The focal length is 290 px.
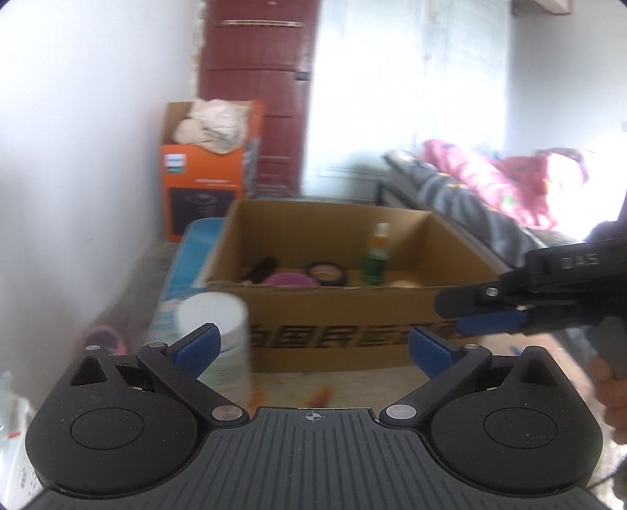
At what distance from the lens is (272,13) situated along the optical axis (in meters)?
1.45

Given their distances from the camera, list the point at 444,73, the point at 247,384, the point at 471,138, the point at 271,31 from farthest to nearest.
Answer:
1. the point at 471,138
2. the point at 444,73
3. the point at 271,31
4. the point at 247,384

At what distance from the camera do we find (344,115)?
1887 mm

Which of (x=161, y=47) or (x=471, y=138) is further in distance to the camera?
(x=471, y=138)

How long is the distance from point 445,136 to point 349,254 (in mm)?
2066

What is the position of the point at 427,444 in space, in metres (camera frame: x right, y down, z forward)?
(0.024, 0.039, 0.050)

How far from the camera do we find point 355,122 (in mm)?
1921

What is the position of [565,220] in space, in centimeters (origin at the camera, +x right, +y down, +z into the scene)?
(71.6, -11.1, 60.8)

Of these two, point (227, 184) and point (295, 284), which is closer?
point (295, 284)

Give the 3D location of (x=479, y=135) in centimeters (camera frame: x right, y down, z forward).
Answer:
(136.7, -102.3, 201.8)

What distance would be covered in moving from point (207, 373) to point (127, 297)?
105.1 cm

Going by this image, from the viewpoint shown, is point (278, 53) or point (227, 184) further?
point (278, 53)

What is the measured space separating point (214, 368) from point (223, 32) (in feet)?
6.96

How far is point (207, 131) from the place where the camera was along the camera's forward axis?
46.78 inches

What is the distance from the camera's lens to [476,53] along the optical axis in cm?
166.3

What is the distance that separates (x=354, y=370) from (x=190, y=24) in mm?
2057

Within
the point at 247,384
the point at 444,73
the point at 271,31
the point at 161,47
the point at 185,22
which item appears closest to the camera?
the point at 247,384

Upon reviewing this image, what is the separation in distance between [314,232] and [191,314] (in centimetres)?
26.7

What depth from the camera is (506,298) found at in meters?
0.14

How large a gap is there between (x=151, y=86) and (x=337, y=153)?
134.5 cm

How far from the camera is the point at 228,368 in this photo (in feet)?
0.65

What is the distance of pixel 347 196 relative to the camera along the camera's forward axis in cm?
219.8

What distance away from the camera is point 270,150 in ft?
6.43
